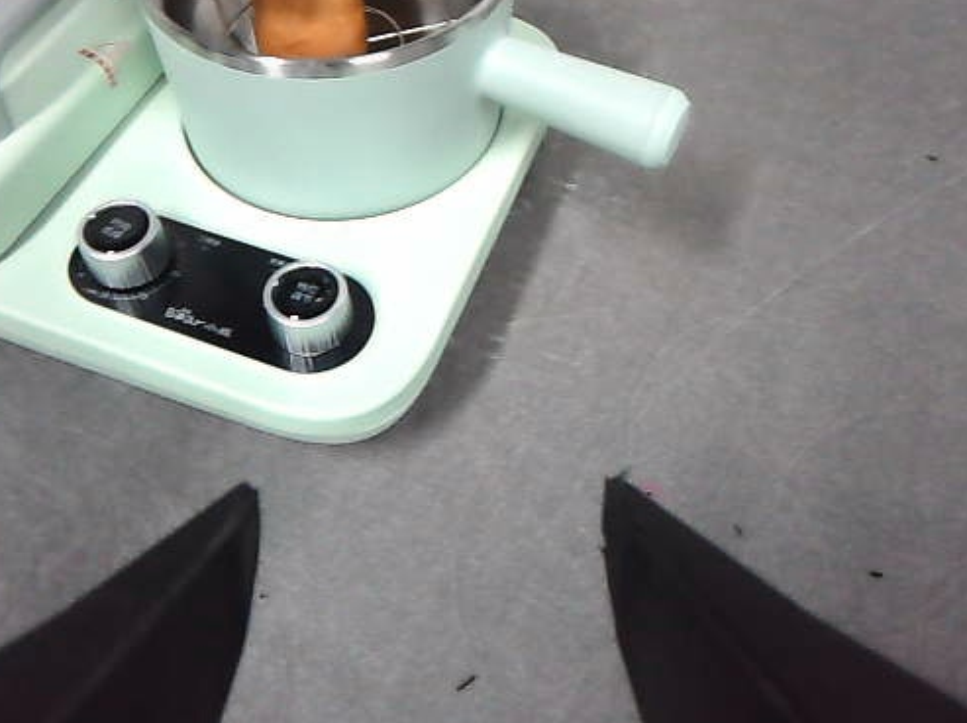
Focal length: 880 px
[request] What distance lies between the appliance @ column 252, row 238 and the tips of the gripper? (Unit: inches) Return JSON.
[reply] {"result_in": 11.0}
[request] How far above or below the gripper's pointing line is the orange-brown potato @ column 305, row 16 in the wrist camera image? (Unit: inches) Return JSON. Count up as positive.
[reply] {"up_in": 1.9}
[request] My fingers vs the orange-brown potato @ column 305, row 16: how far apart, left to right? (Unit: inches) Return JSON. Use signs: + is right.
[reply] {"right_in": -2.0}
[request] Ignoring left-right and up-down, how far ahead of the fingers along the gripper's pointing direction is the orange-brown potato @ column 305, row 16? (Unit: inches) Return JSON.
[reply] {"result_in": 10.6}
